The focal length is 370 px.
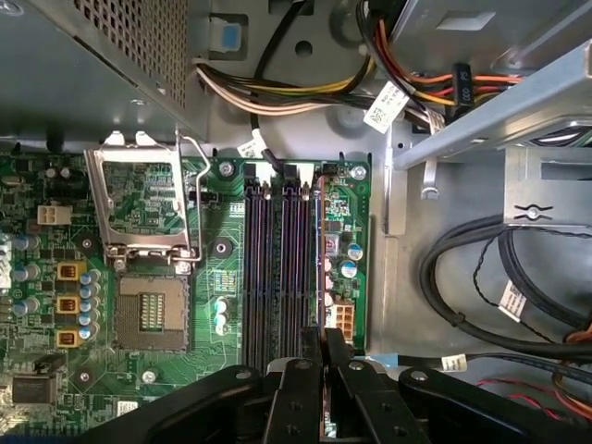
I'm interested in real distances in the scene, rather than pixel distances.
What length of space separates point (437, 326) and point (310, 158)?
0.411 feet

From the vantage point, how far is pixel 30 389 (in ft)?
0.663

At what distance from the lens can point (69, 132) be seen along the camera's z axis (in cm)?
18.7

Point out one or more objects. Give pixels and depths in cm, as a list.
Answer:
- ram [320, 259]: 19.6 cm
- square metal-framed processor socket [153, 314]: 20.2 cm
- green motherboard [213, 277]: 20.2 cm

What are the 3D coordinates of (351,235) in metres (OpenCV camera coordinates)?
(0.030, 0.005, 0.200)

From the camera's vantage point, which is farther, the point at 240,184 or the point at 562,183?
the point at 240,184

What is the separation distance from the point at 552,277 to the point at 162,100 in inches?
8.95

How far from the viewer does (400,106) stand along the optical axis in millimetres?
172

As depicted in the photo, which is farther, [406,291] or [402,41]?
[406,291]

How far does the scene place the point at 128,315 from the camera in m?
0.200

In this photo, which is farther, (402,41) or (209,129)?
(209,129)

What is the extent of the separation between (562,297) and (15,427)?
1.059 ft

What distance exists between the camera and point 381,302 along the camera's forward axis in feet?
0.703

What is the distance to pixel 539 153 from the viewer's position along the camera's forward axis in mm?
157

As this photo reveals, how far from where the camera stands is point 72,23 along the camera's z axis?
0.273 ft

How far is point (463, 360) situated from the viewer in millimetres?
196

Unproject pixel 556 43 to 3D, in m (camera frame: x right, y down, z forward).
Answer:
(0.114, -0.080, 0.159)

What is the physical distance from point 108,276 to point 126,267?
0.039 feet
